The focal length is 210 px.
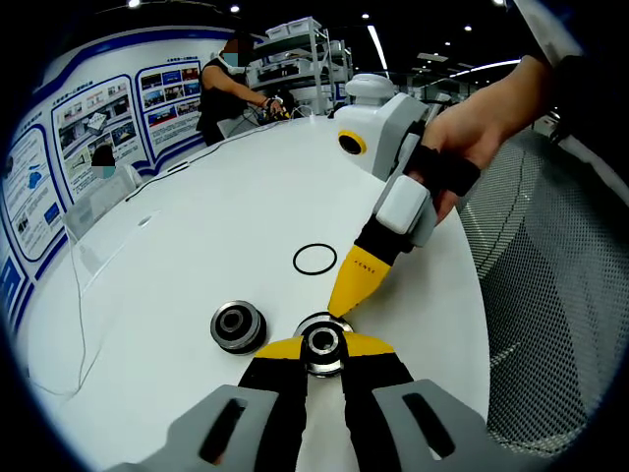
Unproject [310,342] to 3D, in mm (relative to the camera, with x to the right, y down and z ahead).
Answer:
(-7, 65, 122)

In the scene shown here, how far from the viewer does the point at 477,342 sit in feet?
0.367

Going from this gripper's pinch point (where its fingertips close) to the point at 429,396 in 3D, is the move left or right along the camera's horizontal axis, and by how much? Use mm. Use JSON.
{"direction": "right", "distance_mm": 30}

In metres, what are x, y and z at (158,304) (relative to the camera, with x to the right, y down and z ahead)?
(-0.183, 0.071, 0.174)

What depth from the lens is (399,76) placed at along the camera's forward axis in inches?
169.55

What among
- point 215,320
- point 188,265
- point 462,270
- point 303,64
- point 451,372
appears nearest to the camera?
point 451,372

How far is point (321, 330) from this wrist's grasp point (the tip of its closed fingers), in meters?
0.014

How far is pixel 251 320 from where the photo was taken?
139 mm

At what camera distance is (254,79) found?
1.916 metres

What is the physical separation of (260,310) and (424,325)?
0.439 ft

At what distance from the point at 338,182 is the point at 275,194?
109mm

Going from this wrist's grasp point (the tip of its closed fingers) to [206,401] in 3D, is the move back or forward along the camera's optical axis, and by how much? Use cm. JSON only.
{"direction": "back", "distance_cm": 7.2}

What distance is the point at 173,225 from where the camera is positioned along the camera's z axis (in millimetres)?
310

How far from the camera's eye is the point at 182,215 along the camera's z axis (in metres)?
0.335

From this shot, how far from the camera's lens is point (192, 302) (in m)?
0.176

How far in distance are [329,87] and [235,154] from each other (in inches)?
105.80

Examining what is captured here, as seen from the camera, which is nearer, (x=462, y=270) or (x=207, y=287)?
(x=462, y=270)

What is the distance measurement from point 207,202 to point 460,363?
444 millimetres

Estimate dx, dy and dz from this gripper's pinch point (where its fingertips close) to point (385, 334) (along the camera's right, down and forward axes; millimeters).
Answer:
(44, 10, 21)

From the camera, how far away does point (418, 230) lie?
0.127 m

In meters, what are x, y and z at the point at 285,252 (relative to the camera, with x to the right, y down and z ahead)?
(-0.038, 0.012, 0.221)

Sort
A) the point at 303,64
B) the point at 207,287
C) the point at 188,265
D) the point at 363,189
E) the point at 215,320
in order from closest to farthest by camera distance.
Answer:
the point at 215,320
the point at 207,287
the point at 188,265
the point at 363,189
the point at 303,64

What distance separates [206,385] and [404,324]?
15.9 centimetres

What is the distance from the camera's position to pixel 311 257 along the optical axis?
0.210 metres

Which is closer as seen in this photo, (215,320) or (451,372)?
(451,372)

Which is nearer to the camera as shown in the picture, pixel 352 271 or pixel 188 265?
pixel 352 271

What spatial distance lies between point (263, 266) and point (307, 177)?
229mm
